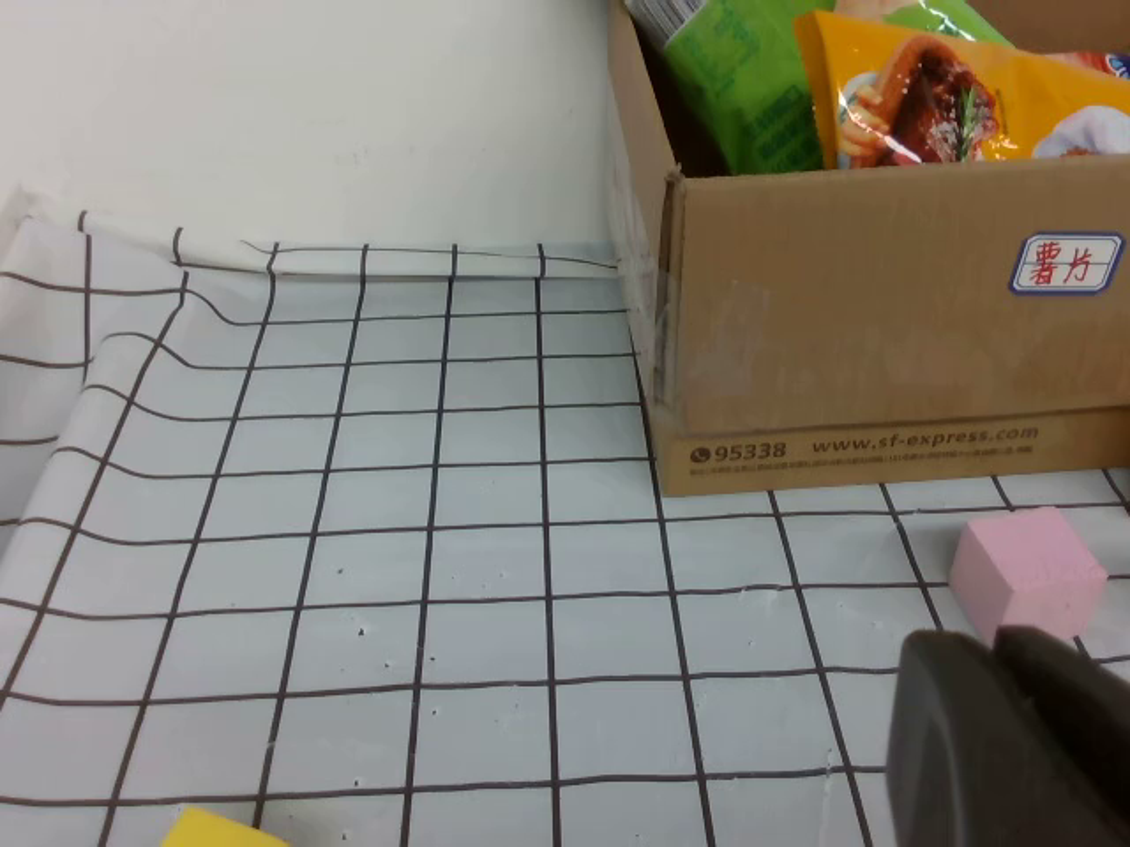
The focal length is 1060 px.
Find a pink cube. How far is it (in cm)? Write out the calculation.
Pixel: (1028, 576)
Edges: (948, 577), (1105, 574)
Size in pixels = sqrt((1105 - 948)^2 + (577 - 574)^2) = 157 px
Actual size ≈ 5.6 cm
Depth = focal length * actual size / size in pixels = 1060 * 5.6 / 157 = 37.8 cm
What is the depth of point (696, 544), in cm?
44.7
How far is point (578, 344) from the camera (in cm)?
56.3
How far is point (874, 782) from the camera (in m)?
0.36
